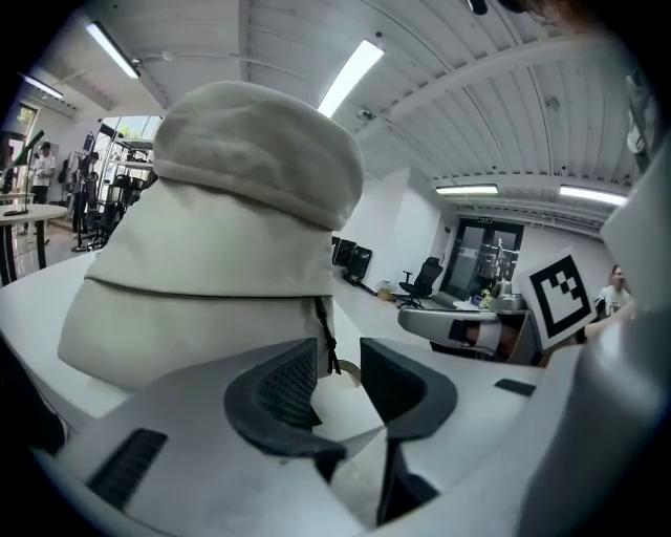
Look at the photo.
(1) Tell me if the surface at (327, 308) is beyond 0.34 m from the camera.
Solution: No
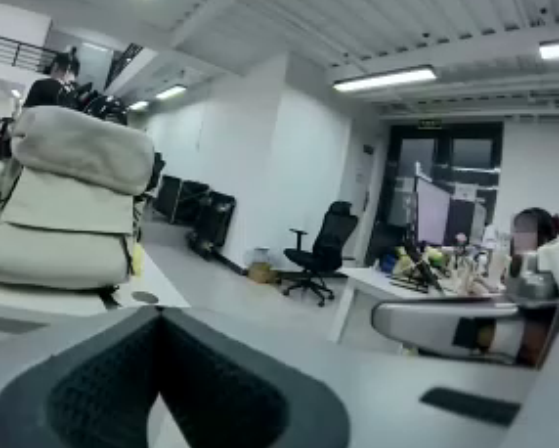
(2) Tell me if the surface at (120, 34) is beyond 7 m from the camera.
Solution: No
